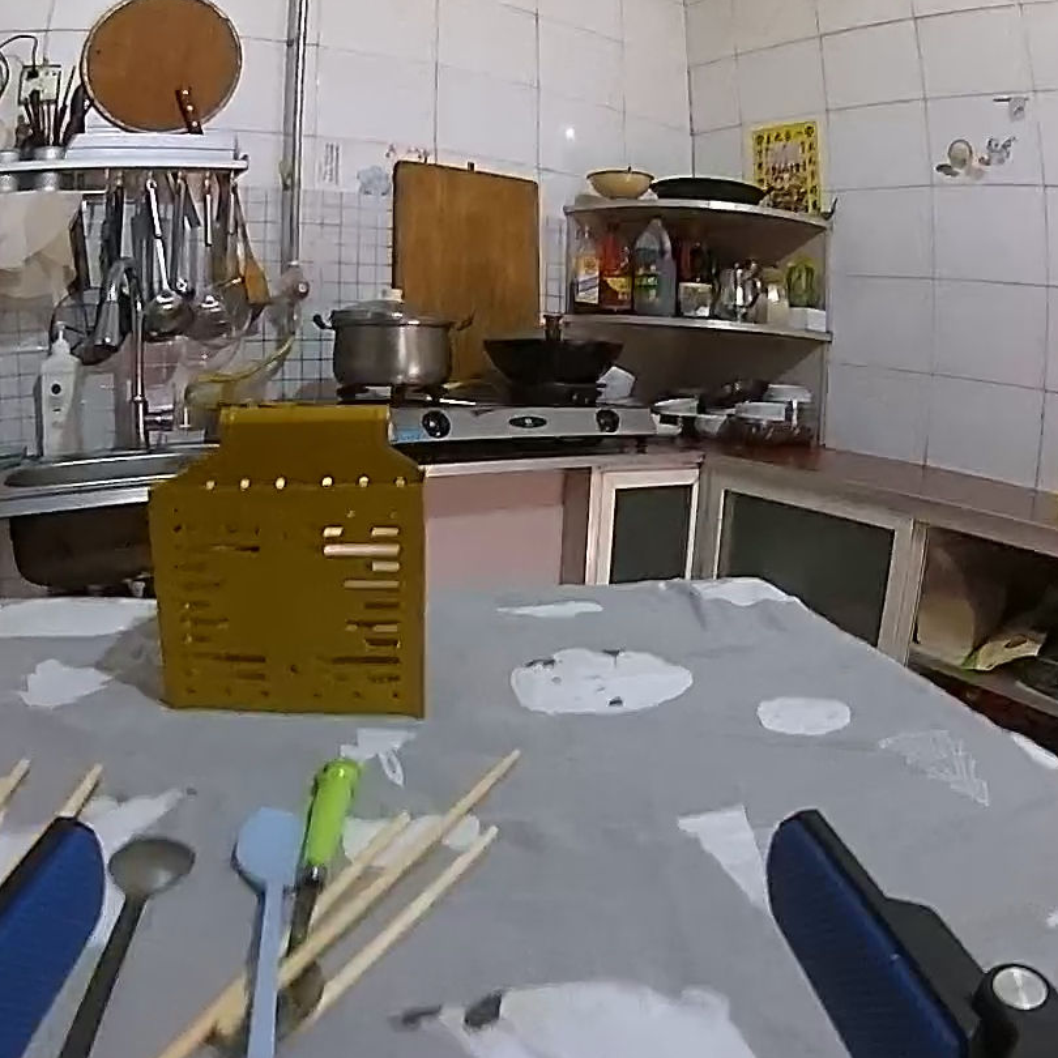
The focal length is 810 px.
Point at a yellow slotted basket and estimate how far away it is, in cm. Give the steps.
Position in the image: (286, 546)
Endpoints: (153, 560), (423, 560)
Apparent size = 423 - 153 = 270 px
Physical size ~ 14.8 cm
Distance from the camera = focal length * physical size / apparent size = 810 * 14.8 / 270 = 44.4 cm
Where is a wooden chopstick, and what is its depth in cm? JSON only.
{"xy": [402, 924], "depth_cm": 27.0}
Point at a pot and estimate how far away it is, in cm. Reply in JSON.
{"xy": [388, 346], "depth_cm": 149.9}
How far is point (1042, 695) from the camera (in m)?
1.089
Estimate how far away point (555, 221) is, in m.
2.050
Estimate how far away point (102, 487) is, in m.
1.132
